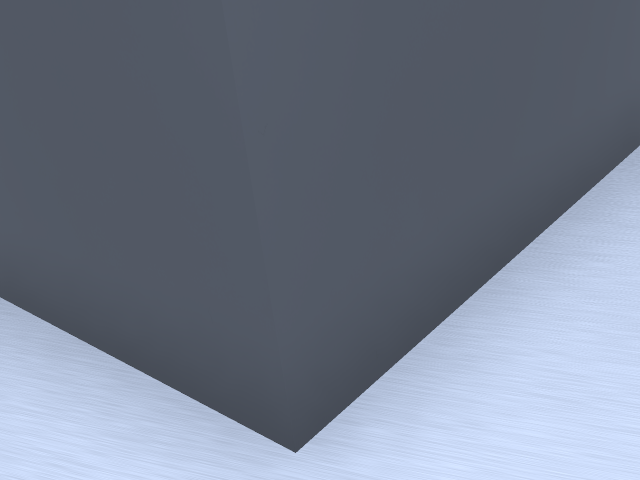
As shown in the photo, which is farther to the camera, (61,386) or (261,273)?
(61,386)

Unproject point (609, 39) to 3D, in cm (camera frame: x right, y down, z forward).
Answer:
(11.9, -8.2, 32.5)

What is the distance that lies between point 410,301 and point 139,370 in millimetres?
93

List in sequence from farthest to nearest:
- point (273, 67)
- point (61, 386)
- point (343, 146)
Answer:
point (61, 386) → point (343, 146) → point (273, 67)

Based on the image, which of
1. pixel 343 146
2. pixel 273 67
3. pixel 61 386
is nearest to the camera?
pixel 273 67

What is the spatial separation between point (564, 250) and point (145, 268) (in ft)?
0.53

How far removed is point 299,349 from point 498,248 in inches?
4.29

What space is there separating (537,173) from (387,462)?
138 millimetres

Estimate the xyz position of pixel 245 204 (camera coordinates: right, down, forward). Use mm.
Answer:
(-18, -8, 188)

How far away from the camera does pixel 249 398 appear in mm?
225

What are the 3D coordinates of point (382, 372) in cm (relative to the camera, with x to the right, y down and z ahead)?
(2.0, 4.1, 24.7)

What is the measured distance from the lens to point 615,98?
0.34 metres

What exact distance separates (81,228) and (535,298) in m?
0.15

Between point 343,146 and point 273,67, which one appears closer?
point 273,67

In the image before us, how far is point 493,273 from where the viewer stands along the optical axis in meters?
0.29

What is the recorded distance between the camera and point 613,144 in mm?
356

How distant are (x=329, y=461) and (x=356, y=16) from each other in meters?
0.12

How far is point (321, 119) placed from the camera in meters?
0.20

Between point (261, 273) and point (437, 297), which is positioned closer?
point (261, 273)

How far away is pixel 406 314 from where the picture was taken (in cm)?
25.0

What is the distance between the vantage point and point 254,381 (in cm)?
21.9

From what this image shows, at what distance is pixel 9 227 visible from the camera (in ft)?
0.93

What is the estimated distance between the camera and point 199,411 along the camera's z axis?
242 mm
